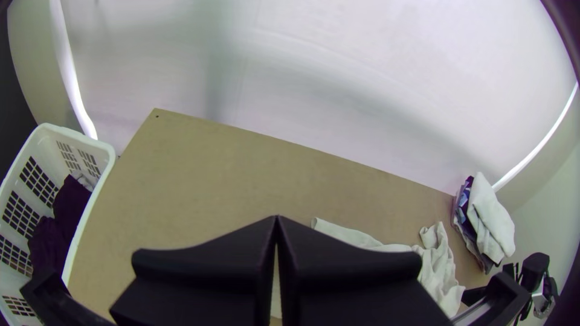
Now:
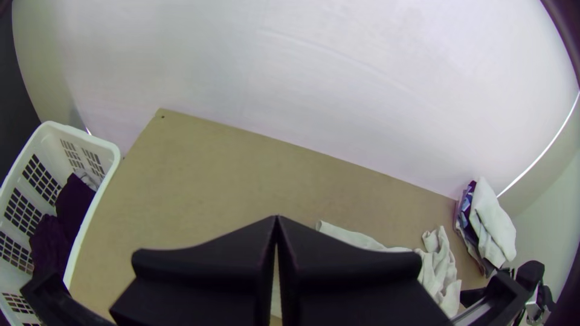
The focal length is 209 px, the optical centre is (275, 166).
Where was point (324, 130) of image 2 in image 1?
[318, 127]
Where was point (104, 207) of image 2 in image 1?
[100, 208]
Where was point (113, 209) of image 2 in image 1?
[108, 210]
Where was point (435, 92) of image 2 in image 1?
[430, 87]
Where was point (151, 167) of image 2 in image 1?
[146, 167]
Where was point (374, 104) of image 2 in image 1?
[369, 100]
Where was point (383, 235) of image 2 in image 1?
[379, 231]
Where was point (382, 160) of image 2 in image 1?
[378, 157]
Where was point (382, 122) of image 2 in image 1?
[377, 118]
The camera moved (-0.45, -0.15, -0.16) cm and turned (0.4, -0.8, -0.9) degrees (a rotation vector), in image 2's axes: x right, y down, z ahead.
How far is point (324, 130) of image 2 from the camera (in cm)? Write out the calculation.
Same point in image 1: (318, 127)
Lens distortion: small
Corrected for the turn = (318, 127) rotated by (-0.4, 0.8, 0.9) degrees = (322, 129)
Disparity in x = 322 - 324 = -2 px, too small to triangulate
Depth: about 50.3 cm
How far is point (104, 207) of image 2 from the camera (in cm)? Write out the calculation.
Same point in image 1: (100, 208)
Lens distortion: too large to triangulate
Depth: about 27.3 cm
